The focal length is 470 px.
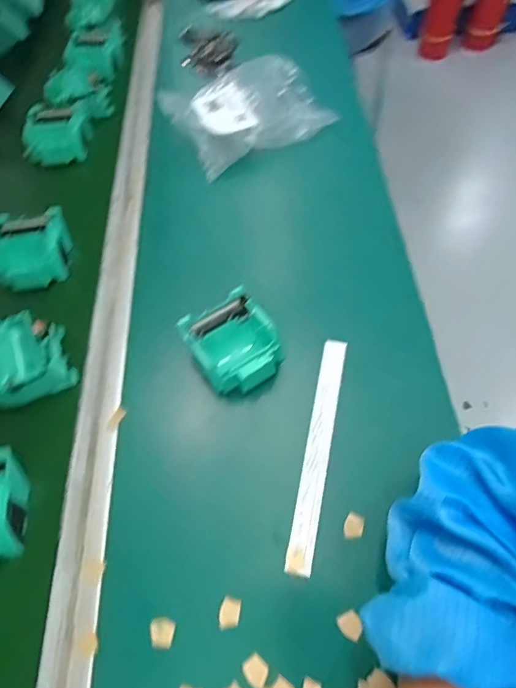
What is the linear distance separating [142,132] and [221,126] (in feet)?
0.397

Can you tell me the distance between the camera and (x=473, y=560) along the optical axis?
0.264 m

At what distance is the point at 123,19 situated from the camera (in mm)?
811

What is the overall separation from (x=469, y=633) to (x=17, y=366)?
0.391 m

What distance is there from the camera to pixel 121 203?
0.573 metres

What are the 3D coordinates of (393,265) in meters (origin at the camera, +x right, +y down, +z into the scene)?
(0.143, -0.083, 0.497)

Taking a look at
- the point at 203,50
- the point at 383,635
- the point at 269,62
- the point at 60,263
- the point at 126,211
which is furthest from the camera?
the point at 203,50

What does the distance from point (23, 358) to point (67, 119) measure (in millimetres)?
365

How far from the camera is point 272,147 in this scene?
600mm

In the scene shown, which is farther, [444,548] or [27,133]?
[27,133]

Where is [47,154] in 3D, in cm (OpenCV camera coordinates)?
(-27.7, -24.9, 61.9)

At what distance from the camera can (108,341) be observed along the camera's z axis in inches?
18.50

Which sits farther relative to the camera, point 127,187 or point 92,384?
point 127,187

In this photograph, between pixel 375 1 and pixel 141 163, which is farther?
pixel 375 1

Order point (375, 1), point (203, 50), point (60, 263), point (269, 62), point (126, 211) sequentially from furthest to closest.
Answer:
point (375, 1), point (203, 50), point (269, 62), point (126, 211), point (60, 263)

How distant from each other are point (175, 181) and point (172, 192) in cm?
1.4

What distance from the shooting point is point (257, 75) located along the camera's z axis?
0.641 meters

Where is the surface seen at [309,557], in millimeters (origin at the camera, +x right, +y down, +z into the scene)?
(40, 163, 360)

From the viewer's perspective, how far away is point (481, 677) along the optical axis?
23.2 centimetres

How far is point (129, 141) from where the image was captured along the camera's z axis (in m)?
0.640

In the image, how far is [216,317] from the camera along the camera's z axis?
43.8 cm

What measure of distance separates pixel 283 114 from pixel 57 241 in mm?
329

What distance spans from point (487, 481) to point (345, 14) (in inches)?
51.74
